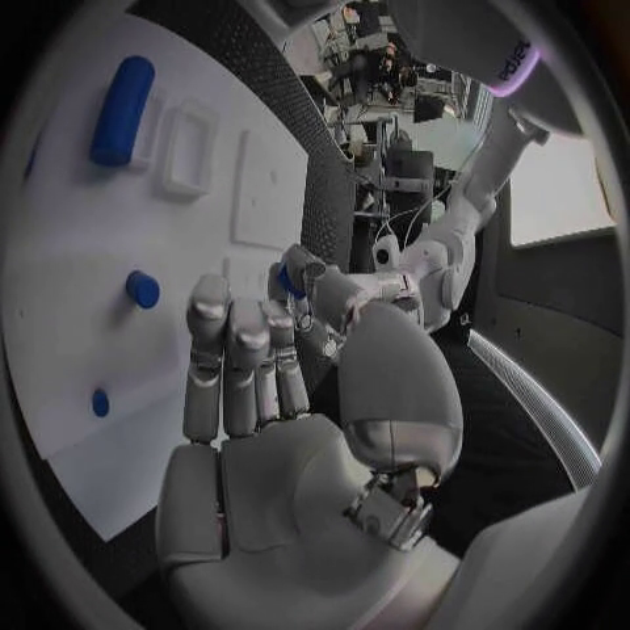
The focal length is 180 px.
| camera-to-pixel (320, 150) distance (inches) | 13.0 |
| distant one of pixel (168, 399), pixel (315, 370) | pixel (315, 370) |
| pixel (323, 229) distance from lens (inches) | 16.2 |
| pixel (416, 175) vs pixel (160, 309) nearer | pixel (160, 309) |
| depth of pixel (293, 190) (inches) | 10.4 |
